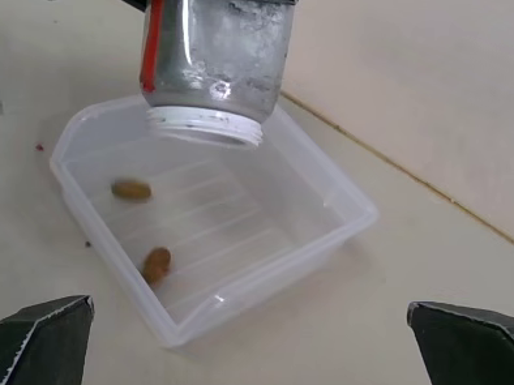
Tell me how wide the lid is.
0.4 in

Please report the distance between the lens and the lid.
6.2 in

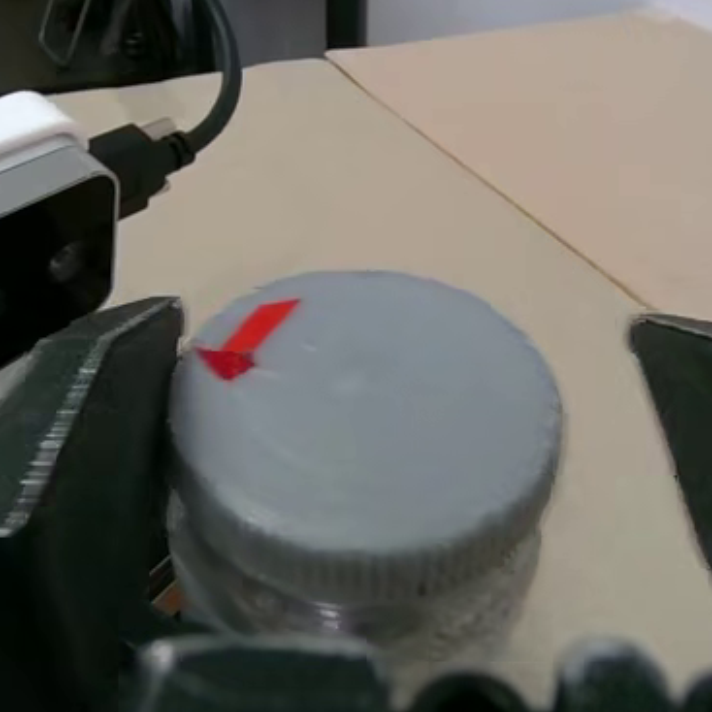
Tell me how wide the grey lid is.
1.6 in

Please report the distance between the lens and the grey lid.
3.1 in

